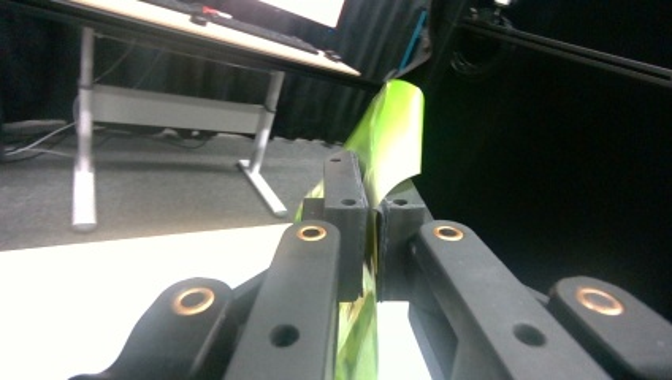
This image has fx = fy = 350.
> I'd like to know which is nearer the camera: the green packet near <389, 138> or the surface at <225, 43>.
green packet near <389, 138>
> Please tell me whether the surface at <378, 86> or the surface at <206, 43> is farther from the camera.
surface at <378, 86>
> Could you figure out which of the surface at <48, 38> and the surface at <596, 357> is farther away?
surface at <48, 38>
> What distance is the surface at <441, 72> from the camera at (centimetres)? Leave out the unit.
127.6
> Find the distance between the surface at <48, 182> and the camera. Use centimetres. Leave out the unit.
129.7
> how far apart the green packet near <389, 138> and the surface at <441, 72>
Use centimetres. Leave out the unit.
130.0
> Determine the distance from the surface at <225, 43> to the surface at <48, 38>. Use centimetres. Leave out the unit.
105.2
